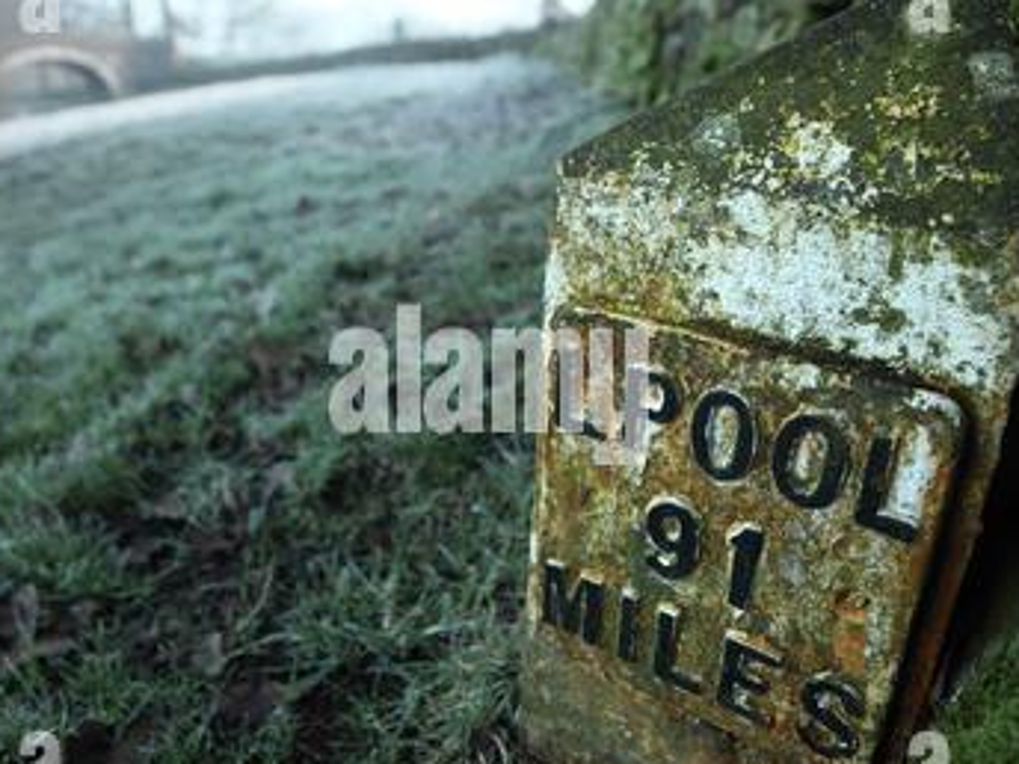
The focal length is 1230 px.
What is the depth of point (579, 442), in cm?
98.7
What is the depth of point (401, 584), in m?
1.40
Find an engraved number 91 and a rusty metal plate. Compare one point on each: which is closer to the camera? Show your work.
Engraved number 91: at (670, 537), depth ≈ 96.1 cm
Rusty metal plate: at (783, 318), depth ≈ 86.8 cm
Depths: 86.8 < 96.1
Closer to the camera: rusty metal plate
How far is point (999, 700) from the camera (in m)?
0.84
